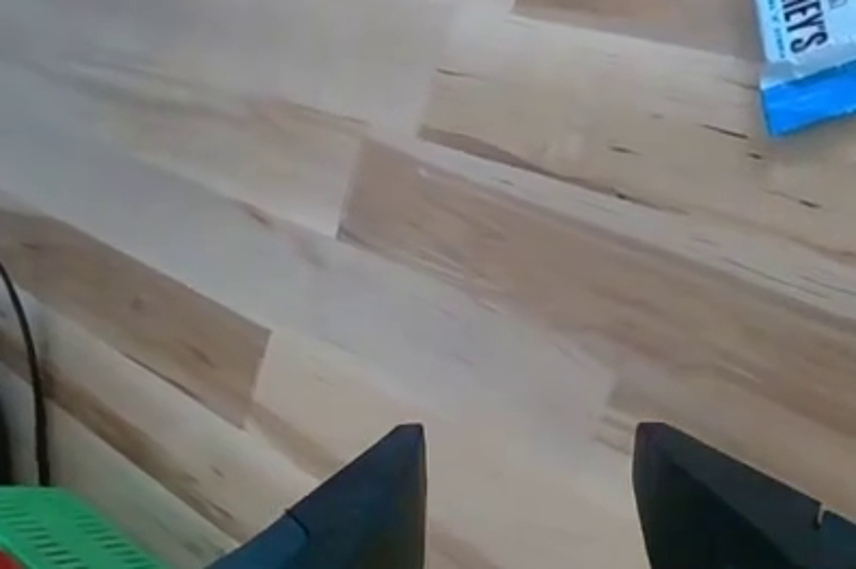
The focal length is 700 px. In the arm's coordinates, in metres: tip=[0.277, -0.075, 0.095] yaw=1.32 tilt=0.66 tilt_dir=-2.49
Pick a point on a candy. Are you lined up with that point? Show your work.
Candy: pixel (839, 70)
Going straight down, the gripper lands at: (706, 408)
Offset right in the picture ~ 0.035 m
Offset up in the picture ~ 0.088 m
Picture right, in the arm's axes = (cos(yaw), sin(yaw)) = (cos(1.32), sin(1.32)) = (0.248, 0.969)
Picture up, in the arm's axes = (-sin(yaw), cos(yaw)) = (-0.969, 0.248)
Move = offset right * picture right + offset up * picture up = 0.035 * (0.248, 0.969) + 0.088 * (-0.969, 0.248) = (-0.077, 0.056) m
New position = tip + move = (0.277, -0.075) + (-0.077, 0.056) = (0.200, -0.019) m
Distance to move = sqrt((-0.077)**2 + 0.056**2) = 0.095 m
Lined up (within 0.02 m)? 0.095 >= 0.02, so no
